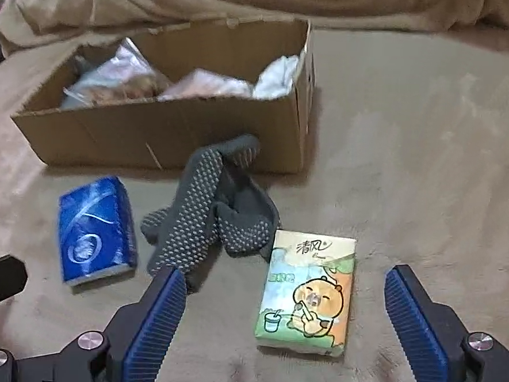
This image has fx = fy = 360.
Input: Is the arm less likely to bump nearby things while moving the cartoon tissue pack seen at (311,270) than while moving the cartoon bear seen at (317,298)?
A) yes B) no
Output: B
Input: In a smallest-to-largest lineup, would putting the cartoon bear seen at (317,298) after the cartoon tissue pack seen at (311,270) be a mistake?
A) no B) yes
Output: B
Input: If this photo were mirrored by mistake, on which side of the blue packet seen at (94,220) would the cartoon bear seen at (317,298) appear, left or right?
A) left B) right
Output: A
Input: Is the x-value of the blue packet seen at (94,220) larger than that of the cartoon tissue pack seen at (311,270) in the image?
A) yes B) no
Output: B
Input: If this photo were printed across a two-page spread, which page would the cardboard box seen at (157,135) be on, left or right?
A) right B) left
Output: B
